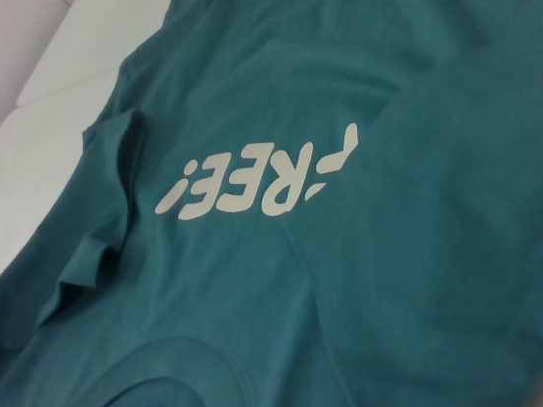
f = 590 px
The camera is separated from point (91, 136) by 539 millimeters.
The depth of the shirt @ (411, 286) is 253 millimeters.
The depth at the lettering @ (256, 180) is 380 millimeters.
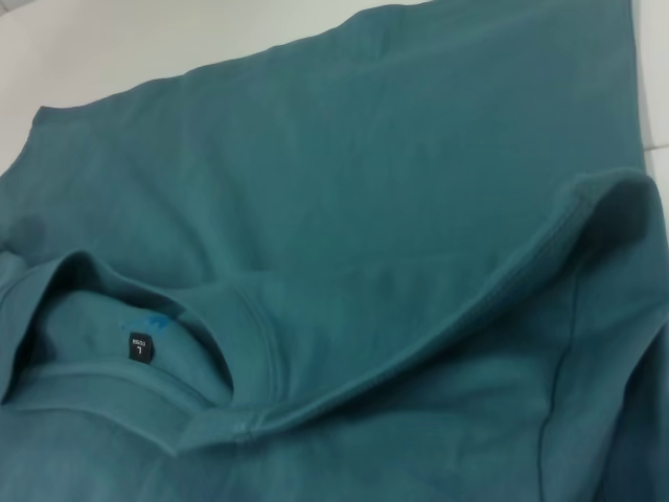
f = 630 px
The camera is separated from point (257, 89) by 504 millimeters.
The depth of the tag @ (139, 346) is 342 millimeters.
The depth at point (35, 338) is 389 millimeters.
